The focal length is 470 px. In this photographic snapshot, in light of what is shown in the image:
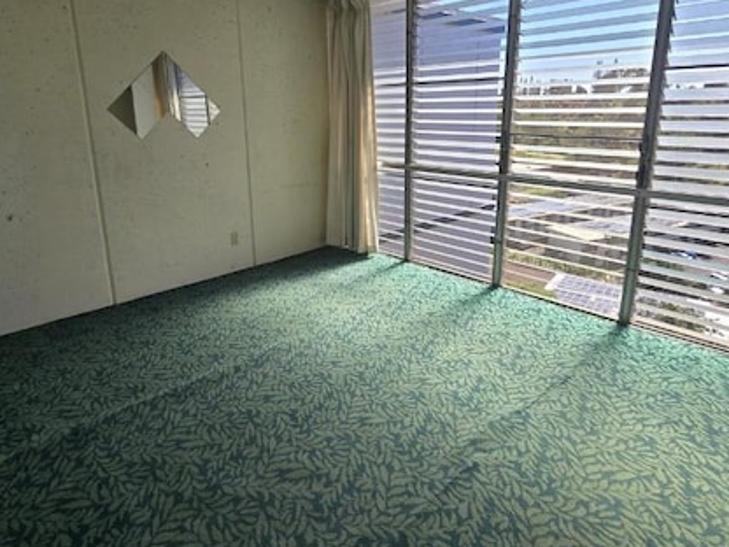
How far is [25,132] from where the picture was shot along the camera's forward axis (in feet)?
8.89

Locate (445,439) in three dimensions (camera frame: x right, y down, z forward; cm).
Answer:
(34, 69, 214)

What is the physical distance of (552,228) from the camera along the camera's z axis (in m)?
3.27

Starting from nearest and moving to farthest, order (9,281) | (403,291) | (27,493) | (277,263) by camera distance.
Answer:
(27,493), (9,281), (403,291), (277,263)

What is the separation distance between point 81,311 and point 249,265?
1.35m

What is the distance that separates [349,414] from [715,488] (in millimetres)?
1426

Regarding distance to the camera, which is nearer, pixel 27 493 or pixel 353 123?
pixel 27 493

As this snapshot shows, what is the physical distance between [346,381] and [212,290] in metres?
1.63

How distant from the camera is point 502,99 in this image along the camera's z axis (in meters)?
3.24

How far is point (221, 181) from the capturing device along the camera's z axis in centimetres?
371

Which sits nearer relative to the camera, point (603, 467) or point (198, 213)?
point (603, 467)

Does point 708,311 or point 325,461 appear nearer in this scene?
point 325,461

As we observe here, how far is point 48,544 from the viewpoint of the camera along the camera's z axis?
164 centimetres

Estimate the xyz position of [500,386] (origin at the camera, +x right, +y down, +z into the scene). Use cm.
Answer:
(68, 55, 250)

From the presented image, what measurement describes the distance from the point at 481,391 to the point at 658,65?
199 cm

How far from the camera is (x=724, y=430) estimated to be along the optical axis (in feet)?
7.20

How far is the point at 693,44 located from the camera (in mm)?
2404

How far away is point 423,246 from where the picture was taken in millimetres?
4160

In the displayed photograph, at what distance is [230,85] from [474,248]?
2.32 metres

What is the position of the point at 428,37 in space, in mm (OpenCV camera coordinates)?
(491, -1841, 3500)

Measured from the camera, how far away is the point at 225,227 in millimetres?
3861

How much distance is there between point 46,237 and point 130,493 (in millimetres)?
1915

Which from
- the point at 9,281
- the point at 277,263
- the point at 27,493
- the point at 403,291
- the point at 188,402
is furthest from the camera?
the point at 277,263
